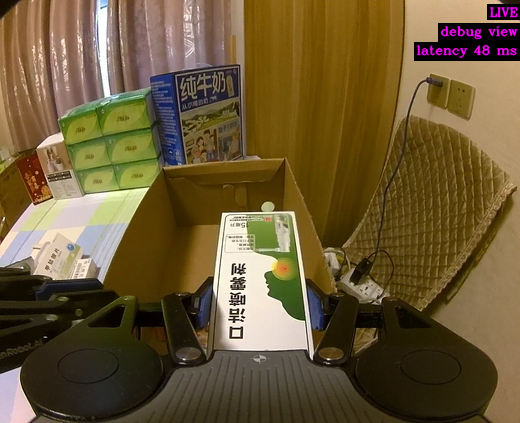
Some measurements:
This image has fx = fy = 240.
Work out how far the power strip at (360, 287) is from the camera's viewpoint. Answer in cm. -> approximately 63.8 cm
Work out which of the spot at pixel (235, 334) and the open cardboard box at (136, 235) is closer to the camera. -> the spot at pixel (235, 334)
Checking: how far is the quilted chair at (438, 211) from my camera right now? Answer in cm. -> approximately 47.7 cm
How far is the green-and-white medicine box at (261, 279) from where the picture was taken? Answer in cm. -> approximately 12.8 cm
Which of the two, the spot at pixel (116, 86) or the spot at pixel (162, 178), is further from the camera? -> the spot at pixel (116, 86)
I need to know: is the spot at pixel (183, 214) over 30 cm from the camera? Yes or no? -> yes
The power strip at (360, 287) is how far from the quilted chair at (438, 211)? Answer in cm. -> approximately 30.1 cm
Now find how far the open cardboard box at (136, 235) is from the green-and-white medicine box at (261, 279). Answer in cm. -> approximately 21.8 cm
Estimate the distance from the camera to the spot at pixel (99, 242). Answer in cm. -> approximately 42.7 cm
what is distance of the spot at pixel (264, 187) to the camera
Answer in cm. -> approximately 41.6 cm
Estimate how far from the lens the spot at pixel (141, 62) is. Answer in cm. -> approximately 108.0 cm
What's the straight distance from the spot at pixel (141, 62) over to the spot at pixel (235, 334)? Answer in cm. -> approximately 156.5 cm
